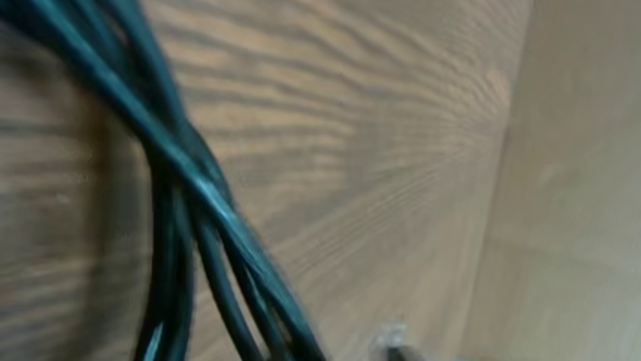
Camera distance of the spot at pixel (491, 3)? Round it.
Approx. 40 cm.
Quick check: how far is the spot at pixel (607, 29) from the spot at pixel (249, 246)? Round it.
Approx. 66 cm.
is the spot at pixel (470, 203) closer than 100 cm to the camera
Yes.
